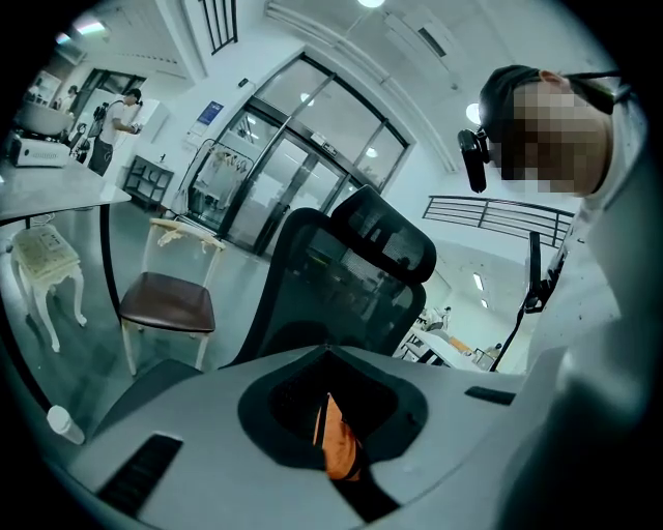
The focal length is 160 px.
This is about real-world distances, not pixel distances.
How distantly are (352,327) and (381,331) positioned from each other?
10.8 centimetres

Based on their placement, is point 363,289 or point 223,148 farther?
point 223,148

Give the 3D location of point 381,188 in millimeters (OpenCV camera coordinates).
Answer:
(1281, -1860, 3529)

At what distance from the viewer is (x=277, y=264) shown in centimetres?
35.8

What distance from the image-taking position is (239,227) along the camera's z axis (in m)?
2.75

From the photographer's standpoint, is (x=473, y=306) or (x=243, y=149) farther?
(x=473, y=306)

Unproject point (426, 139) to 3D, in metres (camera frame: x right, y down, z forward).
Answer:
(2.501, -3.249, 3.030)

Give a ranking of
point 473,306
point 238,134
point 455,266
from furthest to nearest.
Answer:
1. point 473,306
2. point 455,266
3. point 238,134

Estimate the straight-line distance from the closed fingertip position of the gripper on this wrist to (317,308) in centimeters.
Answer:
29.4

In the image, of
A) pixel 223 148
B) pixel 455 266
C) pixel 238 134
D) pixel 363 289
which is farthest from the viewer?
pixel 455 266

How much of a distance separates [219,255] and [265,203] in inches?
96.13

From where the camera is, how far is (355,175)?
10.411 feet

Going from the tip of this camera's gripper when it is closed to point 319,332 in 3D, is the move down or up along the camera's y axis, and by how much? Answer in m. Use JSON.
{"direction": "down", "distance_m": 0.128}

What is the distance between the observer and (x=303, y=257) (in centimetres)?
37.9

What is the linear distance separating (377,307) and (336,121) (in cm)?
397.4

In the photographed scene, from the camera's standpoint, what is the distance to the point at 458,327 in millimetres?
5489

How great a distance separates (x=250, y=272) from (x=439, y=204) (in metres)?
4.69

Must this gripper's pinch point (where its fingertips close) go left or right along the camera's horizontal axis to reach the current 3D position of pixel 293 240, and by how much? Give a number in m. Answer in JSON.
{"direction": "left", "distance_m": 0.093}

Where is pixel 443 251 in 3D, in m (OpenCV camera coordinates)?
(3.201, -0.380, 3.824)

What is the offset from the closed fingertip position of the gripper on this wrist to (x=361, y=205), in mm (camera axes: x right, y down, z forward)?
(70, -200, 262)

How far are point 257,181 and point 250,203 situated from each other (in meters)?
0.43

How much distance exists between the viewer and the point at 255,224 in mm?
2839

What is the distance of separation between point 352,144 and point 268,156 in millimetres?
1866

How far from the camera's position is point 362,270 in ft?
1.45

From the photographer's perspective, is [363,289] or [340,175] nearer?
[363,289]

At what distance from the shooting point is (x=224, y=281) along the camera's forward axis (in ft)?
6.88

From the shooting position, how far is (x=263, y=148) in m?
2.43
